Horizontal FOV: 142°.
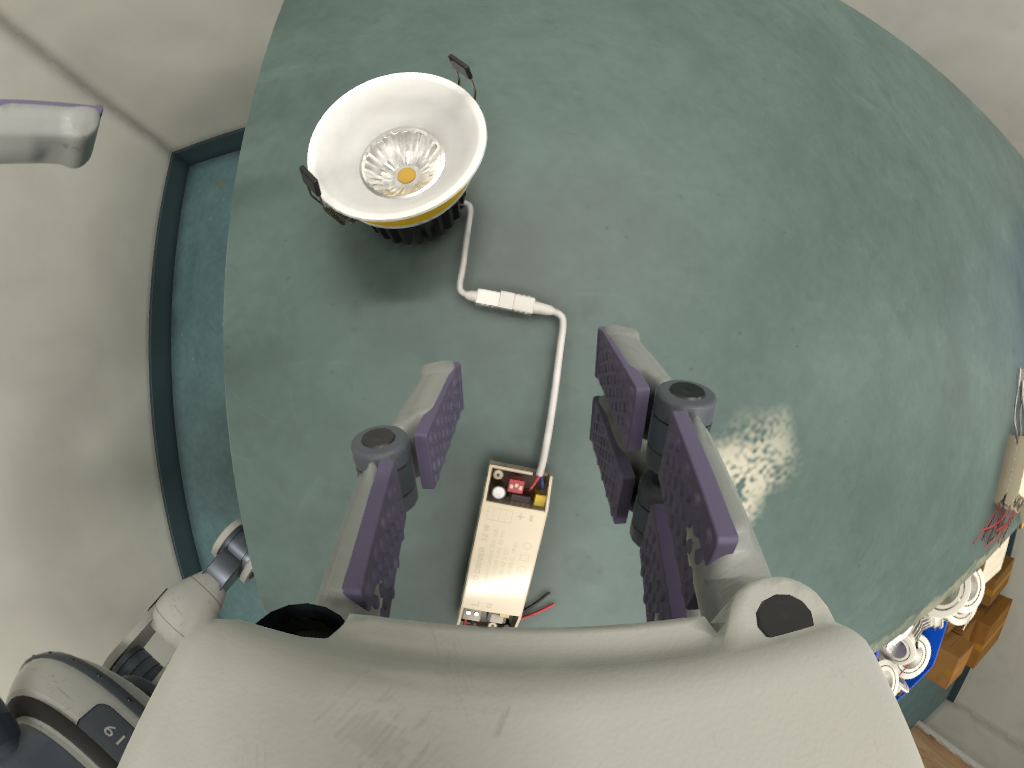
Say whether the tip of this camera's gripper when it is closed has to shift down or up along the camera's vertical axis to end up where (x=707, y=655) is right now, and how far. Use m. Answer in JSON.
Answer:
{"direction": "down", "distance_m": 0.020}

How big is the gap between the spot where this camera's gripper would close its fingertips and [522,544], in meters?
0.12

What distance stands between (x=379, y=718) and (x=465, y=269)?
23.3 cm

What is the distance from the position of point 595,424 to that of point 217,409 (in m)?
1.22

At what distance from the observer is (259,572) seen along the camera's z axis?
0.769ft

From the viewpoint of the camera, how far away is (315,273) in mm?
236

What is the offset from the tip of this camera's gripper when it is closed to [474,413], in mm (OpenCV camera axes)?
(-27, 10, 115)

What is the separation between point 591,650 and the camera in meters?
0.04

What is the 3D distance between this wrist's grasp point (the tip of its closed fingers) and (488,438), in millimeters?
120

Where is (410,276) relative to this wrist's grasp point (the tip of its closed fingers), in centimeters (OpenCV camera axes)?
(-6.7, -7.3, 11.1)

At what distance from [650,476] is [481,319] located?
0.17m

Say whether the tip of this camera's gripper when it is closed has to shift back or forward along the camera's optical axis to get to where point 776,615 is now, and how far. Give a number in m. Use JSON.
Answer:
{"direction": "back", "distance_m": 0.095}

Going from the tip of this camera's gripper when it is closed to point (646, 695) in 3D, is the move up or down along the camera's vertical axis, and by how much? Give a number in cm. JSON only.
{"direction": "down", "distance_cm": 2.0}

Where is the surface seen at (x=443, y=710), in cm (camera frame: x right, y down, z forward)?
(-0.6, 2.8, 2.7)

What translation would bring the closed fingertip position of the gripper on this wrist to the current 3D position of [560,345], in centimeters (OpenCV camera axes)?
(2.3, -3.0, 10.9)

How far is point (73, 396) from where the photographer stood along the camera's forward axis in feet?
1.87

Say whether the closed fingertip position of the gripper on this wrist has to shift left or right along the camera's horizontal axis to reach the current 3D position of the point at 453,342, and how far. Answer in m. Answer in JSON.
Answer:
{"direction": "left", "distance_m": 0.040}

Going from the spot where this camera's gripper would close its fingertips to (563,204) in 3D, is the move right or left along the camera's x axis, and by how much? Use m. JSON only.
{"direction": "right", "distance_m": 0.028}

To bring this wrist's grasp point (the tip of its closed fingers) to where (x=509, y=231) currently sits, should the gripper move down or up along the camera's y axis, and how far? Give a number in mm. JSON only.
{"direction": "up", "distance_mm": 103}

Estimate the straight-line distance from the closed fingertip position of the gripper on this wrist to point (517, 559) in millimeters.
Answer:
131
